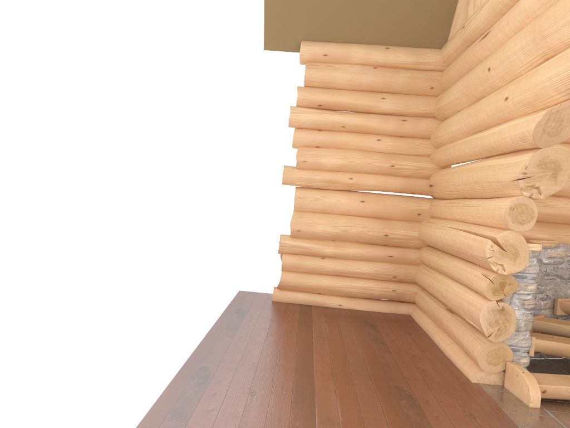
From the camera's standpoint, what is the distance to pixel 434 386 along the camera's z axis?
4.97 meters

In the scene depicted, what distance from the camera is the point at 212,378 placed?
470 centimetres

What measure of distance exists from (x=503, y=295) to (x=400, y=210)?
324 cm

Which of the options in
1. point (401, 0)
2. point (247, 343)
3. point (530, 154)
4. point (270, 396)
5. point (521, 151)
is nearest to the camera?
point (270, 396)

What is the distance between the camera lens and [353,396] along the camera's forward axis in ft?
14.9

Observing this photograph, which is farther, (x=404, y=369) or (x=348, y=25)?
(x=348, y=25)

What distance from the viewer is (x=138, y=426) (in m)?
3.63

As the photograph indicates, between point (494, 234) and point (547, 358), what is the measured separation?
7.64 ft

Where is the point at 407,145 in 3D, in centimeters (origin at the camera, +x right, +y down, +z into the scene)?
(203, -113, 814)

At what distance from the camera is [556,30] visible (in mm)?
4127

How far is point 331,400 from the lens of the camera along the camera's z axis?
14.4ft

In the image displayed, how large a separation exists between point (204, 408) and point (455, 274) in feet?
12.0

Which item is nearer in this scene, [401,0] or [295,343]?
[295,343]

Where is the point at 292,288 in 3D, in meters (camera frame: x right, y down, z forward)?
(0.13, 1.27, 8.34)

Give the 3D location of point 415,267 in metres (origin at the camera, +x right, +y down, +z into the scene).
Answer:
(2.18, 0.89, 8.25)

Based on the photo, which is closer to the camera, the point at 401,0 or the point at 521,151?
the point at 521,151

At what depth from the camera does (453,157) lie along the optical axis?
22.9ft

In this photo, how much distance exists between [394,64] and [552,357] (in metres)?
4.91

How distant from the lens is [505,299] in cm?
518

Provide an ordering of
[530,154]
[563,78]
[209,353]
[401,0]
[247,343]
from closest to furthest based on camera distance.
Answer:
[563,78], [530,154], [209,353], [247,343], [401,0]

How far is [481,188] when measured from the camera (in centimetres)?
582

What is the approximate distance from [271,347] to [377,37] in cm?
525

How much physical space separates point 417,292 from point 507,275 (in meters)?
3.15
